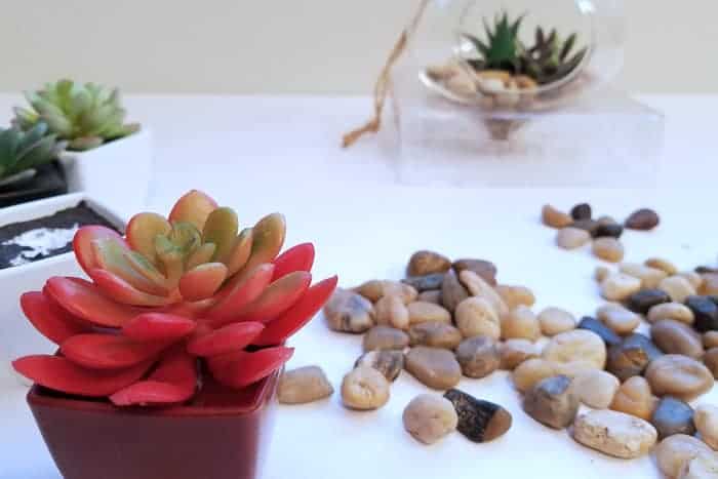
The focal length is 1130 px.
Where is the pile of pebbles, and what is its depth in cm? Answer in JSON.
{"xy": [596, 229], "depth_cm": 62.9}
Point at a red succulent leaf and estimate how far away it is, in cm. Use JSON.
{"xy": [77, 375], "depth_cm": 38.7}
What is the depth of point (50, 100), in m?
0.592
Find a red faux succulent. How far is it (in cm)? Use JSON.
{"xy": [173, 305], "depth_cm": 40.4}
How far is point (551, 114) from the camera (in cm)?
74.0
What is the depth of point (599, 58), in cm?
76.3
